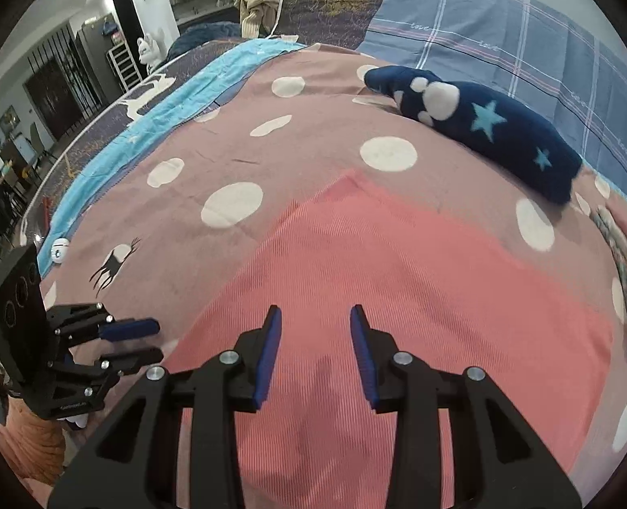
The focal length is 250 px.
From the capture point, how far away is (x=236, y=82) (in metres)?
0.44

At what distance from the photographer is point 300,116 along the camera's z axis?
34.3cm

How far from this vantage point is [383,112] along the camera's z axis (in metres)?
0.32

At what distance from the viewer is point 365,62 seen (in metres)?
0.46

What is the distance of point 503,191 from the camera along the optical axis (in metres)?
0.22

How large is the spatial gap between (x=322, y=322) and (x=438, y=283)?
95 mm

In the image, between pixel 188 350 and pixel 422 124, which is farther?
pixel 422 124

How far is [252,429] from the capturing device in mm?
136

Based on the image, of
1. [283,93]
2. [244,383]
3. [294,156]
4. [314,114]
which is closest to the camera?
[244,383]

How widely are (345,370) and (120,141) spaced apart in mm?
573

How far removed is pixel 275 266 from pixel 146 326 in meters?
0.13

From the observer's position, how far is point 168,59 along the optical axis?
2.239ft

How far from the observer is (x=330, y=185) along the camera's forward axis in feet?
0.77

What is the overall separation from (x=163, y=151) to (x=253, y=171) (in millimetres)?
237

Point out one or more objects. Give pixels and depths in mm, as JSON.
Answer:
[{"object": "folded pink ribbed-cotton garment", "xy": [415, 274], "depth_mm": 184}]

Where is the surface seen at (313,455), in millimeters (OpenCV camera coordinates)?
(0, 132, 123)

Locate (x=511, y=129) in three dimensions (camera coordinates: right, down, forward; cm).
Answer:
(24.2, -15.1, 20.1)

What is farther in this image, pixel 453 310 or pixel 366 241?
pixel 366 241
